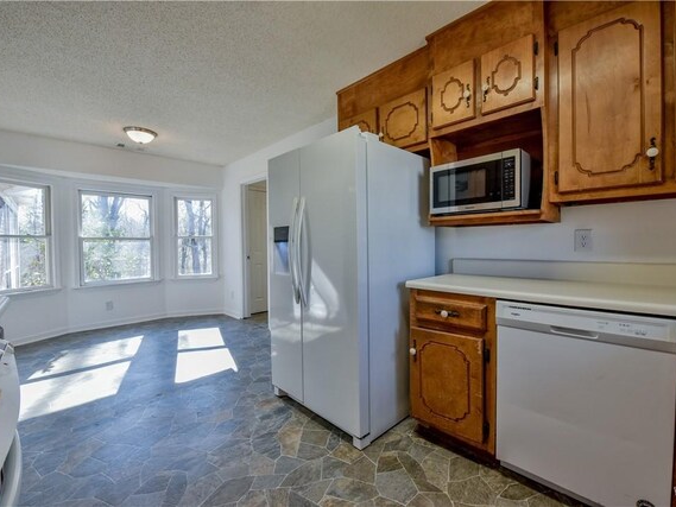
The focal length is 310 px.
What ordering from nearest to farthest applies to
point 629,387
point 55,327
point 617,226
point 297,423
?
point 629,387 → point 617,226 → point 297,423 → point 55,327

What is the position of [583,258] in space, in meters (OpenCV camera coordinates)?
(1.40, 0.03, 1.72)

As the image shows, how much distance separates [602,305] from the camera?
46.1 inches

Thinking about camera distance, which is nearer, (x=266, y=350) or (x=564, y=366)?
(x=564, y=366)

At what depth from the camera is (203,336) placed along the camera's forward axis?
405 cm

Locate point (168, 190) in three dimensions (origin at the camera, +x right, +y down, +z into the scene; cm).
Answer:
(-268, -99, 505)

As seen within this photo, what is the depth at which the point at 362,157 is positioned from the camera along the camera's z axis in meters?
1.74

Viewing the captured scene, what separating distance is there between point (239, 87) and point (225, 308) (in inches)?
147

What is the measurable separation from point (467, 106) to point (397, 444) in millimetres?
2036

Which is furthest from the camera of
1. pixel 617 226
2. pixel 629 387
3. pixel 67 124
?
pixel 67 124

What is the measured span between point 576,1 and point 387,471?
100 inches

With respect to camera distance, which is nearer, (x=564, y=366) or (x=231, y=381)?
(x=564, y=366)

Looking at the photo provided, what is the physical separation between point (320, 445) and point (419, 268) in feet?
4.16

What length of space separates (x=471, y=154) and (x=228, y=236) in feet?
13.5

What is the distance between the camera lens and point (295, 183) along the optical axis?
212 centimetres

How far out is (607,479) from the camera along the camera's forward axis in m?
1.20

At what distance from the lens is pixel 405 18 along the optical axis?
1.84 meters

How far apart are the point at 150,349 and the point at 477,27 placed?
4180 millimetres

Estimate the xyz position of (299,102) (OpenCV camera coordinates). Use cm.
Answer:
(-35, -141, 295)

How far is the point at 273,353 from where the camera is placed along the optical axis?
2407 millimetres

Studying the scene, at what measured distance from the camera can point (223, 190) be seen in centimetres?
534

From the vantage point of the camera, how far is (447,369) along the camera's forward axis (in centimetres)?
169

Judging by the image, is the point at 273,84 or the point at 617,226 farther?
the point at 273,84
